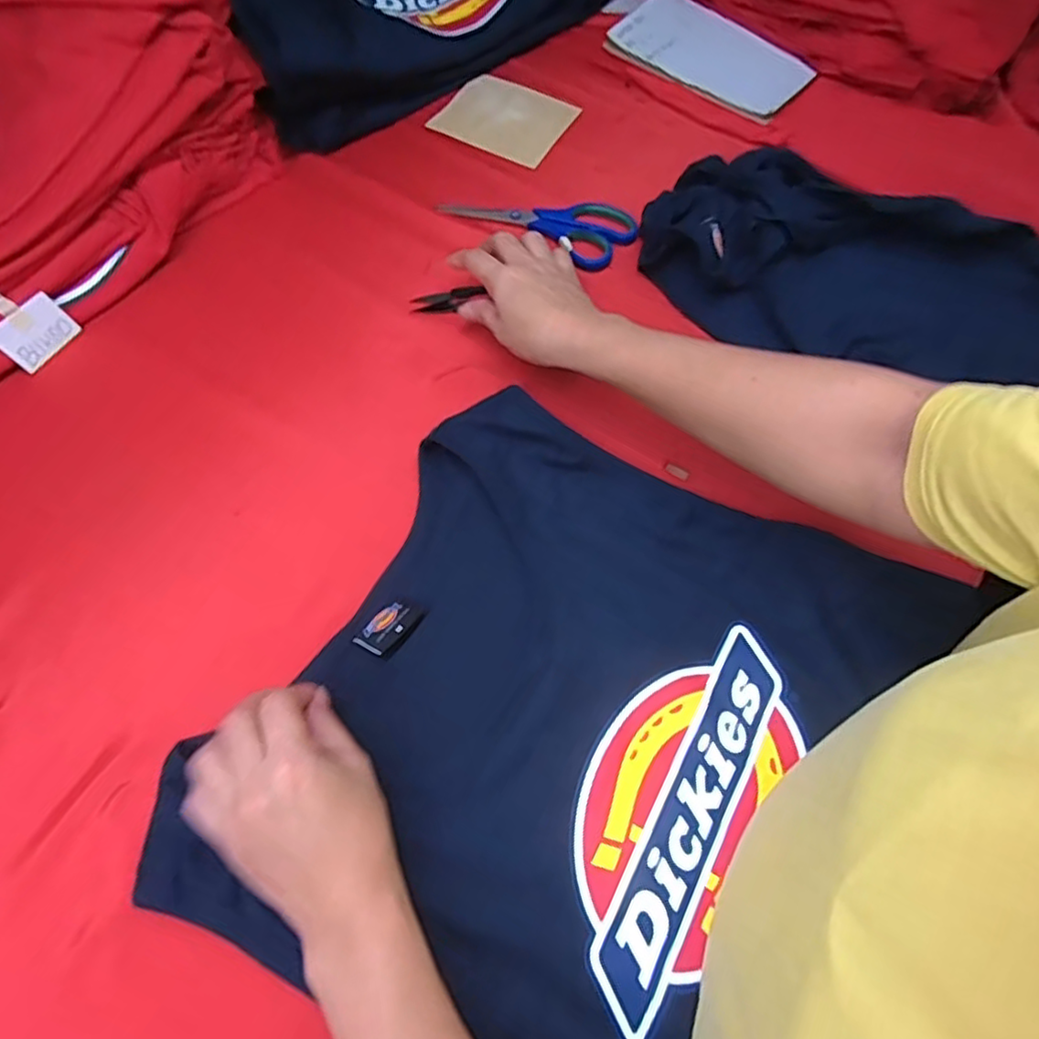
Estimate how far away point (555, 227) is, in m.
0.579
